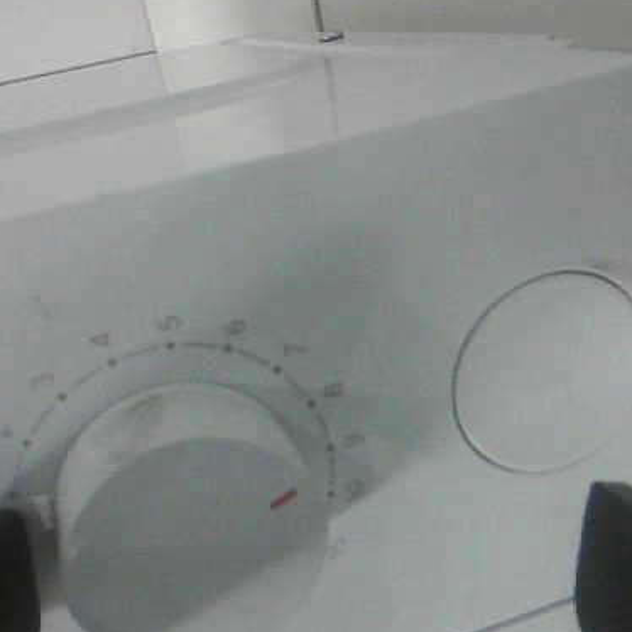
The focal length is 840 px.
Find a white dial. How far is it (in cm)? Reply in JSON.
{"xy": [191, 514], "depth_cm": 11.2}
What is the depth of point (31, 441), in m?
0.12
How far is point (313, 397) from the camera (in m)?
0.13
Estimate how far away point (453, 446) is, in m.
0.14
